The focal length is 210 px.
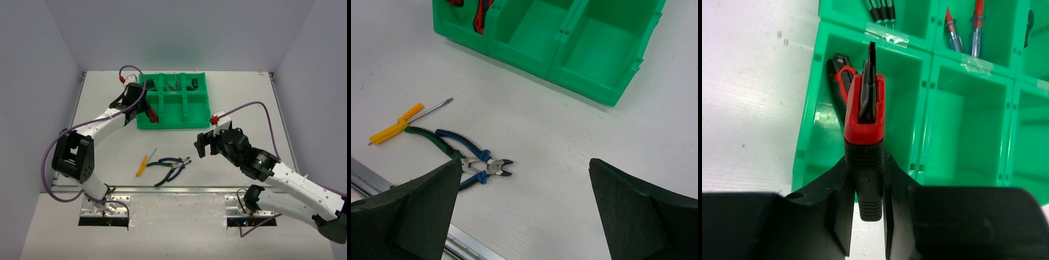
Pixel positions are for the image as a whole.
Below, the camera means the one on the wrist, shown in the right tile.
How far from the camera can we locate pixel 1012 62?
261mm

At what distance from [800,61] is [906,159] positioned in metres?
0.172

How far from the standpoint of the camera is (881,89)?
3.72 inches

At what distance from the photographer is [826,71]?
258 mm

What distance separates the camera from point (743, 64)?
238mm

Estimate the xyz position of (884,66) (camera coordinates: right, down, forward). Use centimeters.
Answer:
(0.9, -8.0, 25.2)

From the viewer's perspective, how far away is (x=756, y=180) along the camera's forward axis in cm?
24.2

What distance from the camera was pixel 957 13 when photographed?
32.3 cm

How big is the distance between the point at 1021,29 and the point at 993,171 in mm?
183

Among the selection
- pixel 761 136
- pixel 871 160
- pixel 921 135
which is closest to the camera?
pixel 871 160

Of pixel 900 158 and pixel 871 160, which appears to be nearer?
pixel 871 160

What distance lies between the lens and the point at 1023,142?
0.350 m

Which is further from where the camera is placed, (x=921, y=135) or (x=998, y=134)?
(x=998, y=134)

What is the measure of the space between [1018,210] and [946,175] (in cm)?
30.1

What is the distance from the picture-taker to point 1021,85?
0.265 m

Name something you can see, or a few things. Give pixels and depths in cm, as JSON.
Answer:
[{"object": "red-and-black utility knife", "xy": [864, 105], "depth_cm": 8.6}]

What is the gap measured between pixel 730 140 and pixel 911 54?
0.219 meters

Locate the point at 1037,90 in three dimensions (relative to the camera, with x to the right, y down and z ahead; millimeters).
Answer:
(211, -56, 275)
